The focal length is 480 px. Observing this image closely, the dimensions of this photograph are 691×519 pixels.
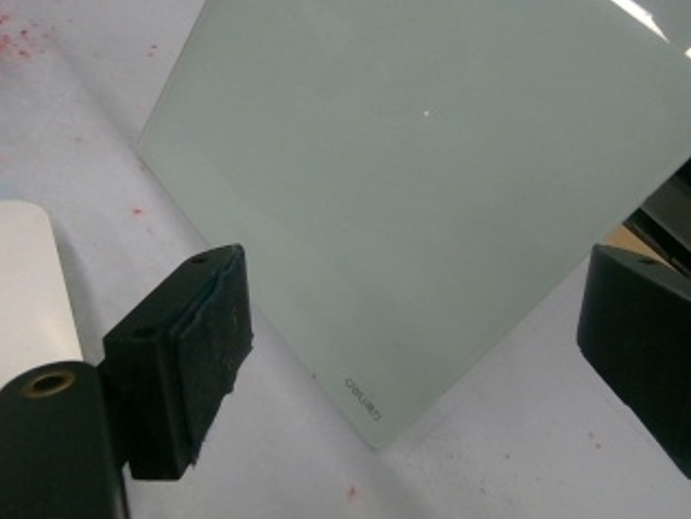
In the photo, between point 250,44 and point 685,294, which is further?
point 250,44

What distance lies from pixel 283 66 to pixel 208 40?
50mm

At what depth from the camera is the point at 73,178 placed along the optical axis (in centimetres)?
25.1

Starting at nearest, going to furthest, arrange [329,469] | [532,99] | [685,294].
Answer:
[685,294]
[532,99]
[329,469]

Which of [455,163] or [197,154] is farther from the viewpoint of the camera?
[197,154]

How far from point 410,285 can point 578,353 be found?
0.162 metres

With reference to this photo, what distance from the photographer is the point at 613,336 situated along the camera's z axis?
8.6 cm

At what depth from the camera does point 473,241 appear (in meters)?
0.174

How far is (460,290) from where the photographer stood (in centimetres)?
17.8

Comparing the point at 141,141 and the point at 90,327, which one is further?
the point at 141,141

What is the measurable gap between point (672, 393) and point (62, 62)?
1.174 feet

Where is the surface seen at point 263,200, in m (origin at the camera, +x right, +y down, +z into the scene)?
(-0.038, -0.028, 0.227)

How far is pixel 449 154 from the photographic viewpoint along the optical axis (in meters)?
0.177

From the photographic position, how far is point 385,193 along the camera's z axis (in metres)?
0.193

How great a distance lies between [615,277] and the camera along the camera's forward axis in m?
0.086

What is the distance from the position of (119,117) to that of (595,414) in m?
0.328

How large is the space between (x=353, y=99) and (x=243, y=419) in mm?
139

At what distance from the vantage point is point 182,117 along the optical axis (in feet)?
0.827

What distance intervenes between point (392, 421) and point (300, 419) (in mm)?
39

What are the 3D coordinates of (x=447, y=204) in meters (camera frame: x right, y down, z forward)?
(0.039, -0.021, 0.179)

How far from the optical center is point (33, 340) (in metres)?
0.169

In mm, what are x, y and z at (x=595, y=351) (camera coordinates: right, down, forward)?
(49, 18, 90)

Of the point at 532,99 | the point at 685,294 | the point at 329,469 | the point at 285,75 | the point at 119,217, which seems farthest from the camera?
the point at 119,217
